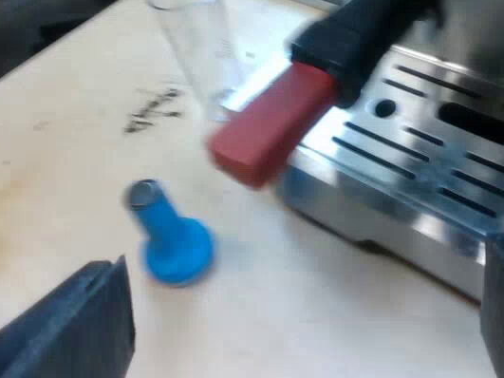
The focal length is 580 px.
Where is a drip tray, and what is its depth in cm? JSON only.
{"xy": [442, 160], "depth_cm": 34.4}
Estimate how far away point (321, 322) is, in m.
0.348
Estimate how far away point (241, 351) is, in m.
0.344
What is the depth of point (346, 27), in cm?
21.1
